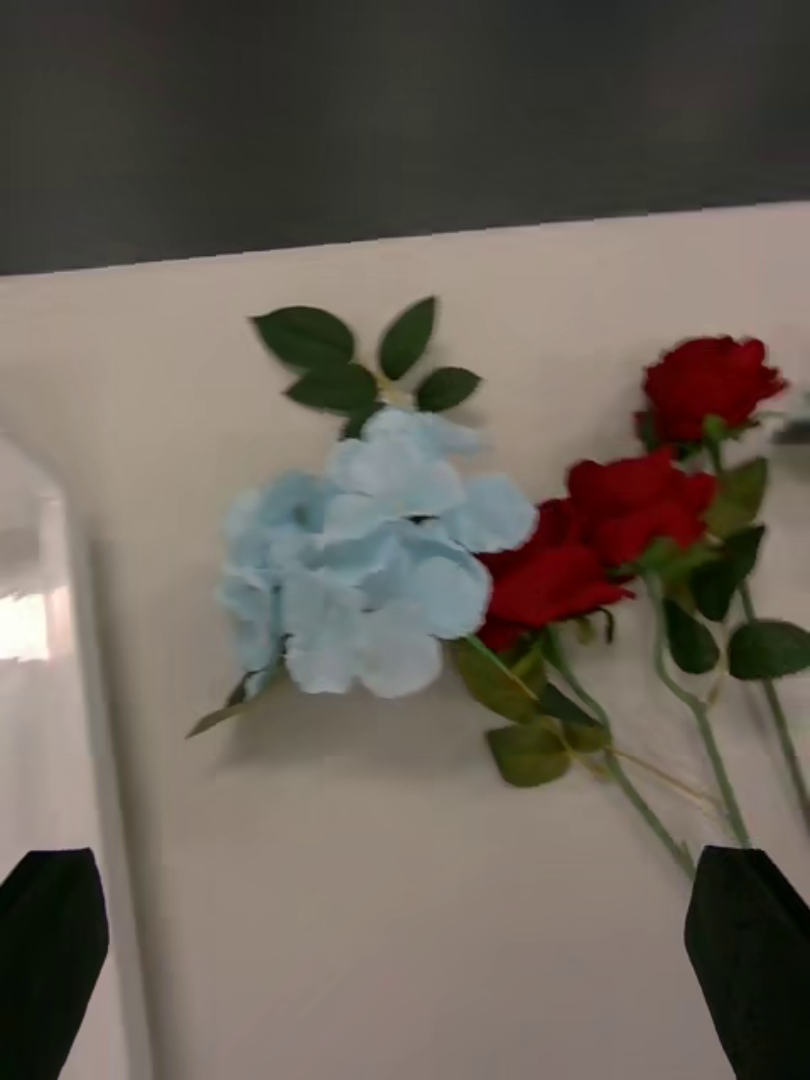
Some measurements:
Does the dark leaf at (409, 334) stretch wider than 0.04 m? No
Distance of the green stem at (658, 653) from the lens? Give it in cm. About 38.2 cm
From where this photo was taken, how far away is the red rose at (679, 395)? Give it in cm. About 40.3 cm
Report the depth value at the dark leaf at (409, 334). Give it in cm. About 43.2 cm
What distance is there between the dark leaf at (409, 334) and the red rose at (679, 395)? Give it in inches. About 6.8 in
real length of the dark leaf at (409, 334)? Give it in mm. About 56 mm
